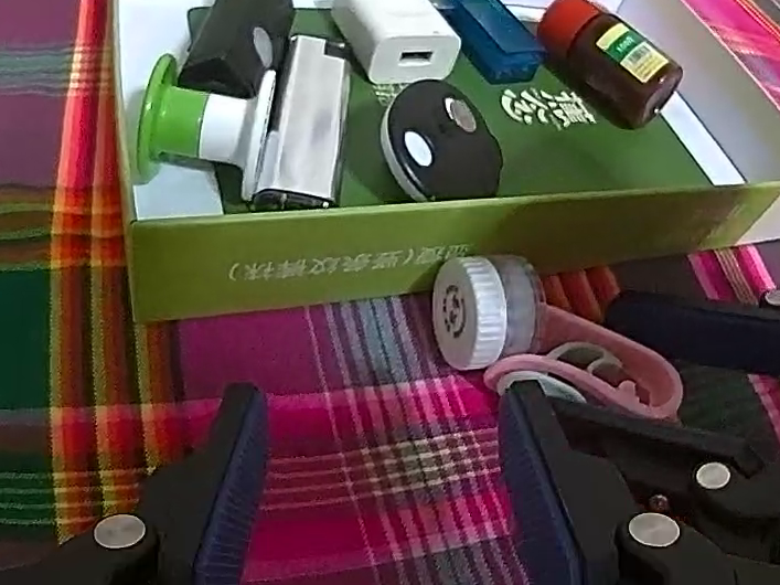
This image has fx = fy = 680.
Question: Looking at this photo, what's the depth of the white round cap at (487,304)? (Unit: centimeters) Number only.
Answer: 15.3

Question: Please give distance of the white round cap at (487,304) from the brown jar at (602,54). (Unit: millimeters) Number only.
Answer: 134

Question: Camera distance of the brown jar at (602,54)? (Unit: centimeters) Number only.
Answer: 24.0

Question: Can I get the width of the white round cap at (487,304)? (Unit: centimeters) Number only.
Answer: 2.7

